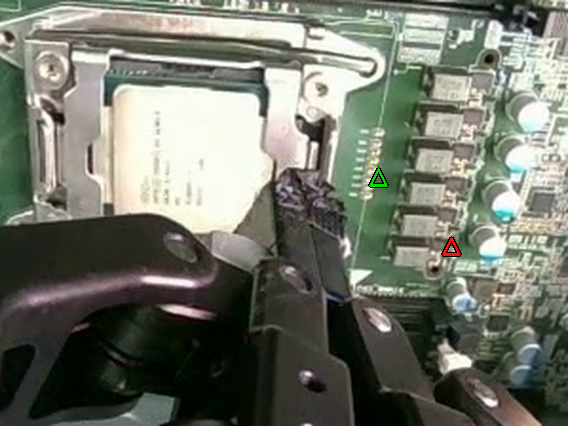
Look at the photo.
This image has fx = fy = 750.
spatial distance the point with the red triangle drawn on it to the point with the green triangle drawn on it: 3 centimetres
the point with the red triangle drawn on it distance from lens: 23 centimetres
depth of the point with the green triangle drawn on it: 22 centimetres
